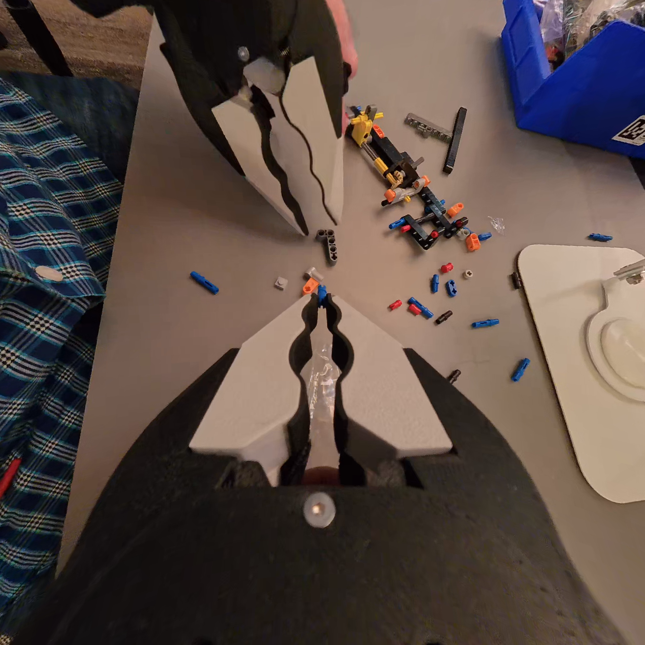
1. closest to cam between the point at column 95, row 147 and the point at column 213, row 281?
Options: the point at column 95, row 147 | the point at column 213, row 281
the point at column 213, row 281
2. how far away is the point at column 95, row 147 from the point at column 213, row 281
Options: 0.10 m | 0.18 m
0.18 m
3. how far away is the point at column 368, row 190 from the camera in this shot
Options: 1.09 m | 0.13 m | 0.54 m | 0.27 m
0.27 m
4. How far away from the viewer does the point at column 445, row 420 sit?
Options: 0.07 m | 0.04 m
0.07 m
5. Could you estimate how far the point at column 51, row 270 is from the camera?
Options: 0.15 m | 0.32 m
0.15 m
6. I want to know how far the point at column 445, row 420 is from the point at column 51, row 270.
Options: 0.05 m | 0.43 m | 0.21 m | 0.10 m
0.21 m
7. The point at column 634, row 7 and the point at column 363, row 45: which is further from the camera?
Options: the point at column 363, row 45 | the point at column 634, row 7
the point at column 363, row 45
